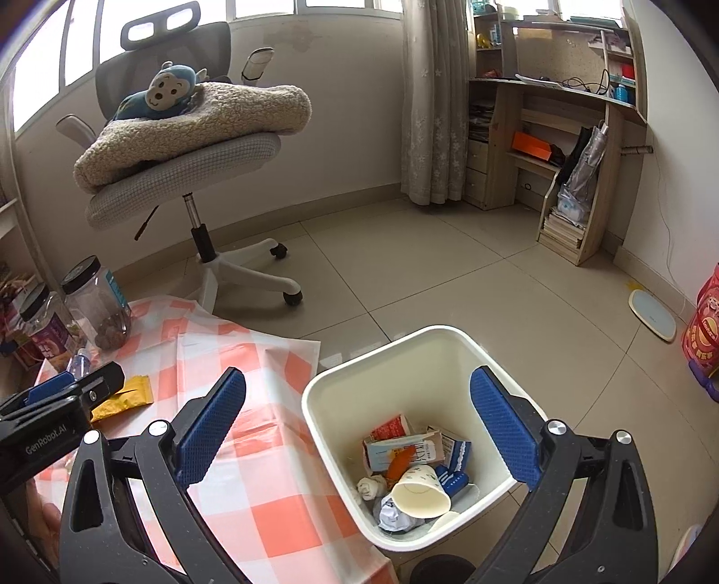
Give me the depth of the point at <462, 127>. In cm, please. Digits only.
109.4
I want to know how far the point at <463, 411> is from the camera. In cm, please. Digits only.
37.3
How far is the point at <294, 165> to the point at <193, 310>? In cm, please. Digits only.
95.4
